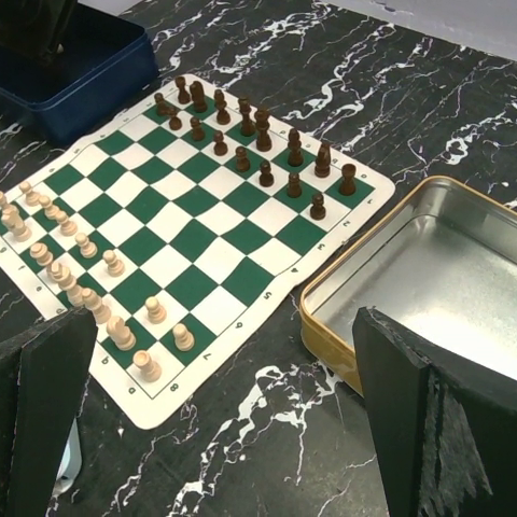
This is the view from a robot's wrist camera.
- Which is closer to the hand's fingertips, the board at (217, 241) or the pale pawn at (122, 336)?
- Nearer: the pale pawn
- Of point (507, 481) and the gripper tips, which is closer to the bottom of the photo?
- Point (507, 481)
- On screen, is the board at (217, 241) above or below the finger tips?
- Above
